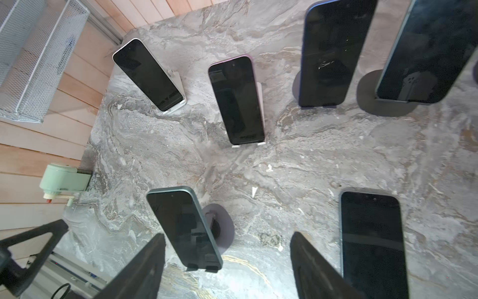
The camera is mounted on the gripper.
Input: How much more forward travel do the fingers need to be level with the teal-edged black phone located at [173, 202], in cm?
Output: About 9.9 cm, forward only.
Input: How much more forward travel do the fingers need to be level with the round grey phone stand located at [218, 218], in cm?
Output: About 16.8 cm, forward only.
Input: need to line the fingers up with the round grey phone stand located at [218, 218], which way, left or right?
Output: Left, judging by the image.
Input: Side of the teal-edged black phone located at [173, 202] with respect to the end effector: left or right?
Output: It's left for the teal-edged black phone located at [173, 202].
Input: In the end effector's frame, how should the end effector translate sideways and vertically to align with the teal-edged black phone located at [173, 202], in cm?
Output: The sideways and vertical offset from the gripper's axis to the teal-edged black phone located at [173, 202] is 6.6 cm to the left and 6.8 cm down.
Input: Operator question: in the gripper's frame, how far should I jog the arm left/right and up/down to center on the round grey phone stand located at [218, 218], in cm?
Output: The in-plane displacement from the gripper axis to the round grey phone stand located at [218, 218] amounts to 1.4 cm to the left and 17.4 cm down.
